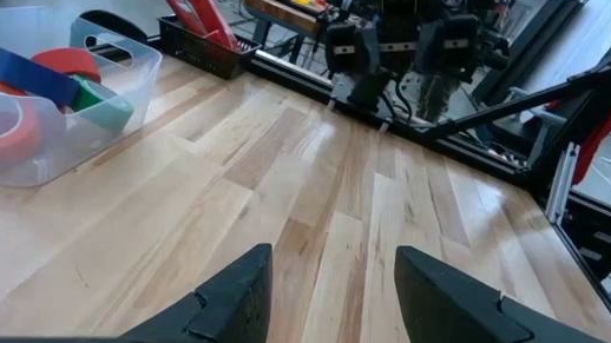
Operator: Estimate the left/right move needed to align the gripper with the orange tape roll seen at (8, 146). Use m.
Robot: 0.225 m to the left
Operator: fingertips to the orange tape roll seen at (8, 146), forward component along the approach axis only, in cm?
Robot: 17.7 cm
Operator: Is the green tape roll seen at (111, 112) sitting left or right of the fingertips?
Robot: left
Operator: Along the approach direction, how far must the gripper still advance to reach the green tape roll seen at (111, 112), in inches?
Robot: 10.4 in
